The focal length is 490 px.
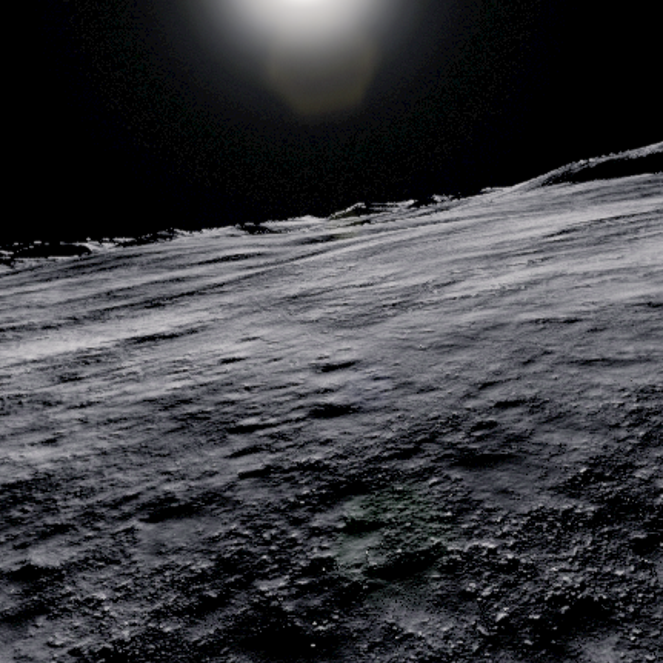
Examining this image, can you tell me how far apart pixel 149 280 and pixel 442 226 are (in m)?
38.0

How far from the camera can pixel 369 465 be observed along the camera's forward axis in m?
9.43

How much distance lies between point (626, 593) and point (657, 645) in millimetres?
616

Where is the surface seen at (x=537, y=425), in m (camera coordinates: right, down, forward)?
(3.84, 1.71, 9.11)

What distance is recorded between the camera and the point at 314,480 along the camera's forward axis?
373 inches

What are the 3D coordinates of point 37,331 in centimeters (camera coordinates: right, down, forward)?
(-2401, -17, 4182)

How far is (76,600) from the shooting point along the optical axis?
8.07 metres

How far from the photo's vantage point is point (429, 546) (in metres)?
7.18

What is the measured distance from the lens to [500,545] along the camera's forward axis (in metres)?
6.84

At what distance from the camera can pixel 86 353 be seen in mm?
28948

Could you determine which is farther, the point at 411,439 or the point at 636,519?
the point at 411,439

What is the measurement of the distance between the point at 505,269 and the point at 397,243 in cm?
2547

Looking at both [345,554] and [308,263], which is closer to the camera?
[345,554]

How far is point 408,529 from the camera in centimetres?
761

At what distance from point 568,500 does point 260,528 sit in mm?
4907

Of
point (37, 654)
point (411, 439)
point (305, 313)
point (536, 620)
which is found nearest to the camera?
point (536, 620)

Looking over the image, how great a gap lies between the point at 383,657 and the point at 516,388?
20.8 ft

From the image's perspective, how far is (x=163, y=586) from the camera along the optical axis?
7.87m

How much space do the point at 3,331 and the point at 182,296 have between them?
1482 centimetres

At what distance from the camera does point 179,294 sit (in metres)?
47.3

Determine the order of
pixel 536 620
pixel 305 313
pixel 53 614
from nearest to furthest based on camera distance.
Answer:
pixel 536 620
pixel 53 614
pixel 305 313

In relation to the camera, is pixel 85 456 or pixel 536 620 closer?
pixel 536 620

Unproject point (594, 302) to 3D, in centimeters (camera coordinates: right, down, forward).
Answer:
(797, -91, 1446)
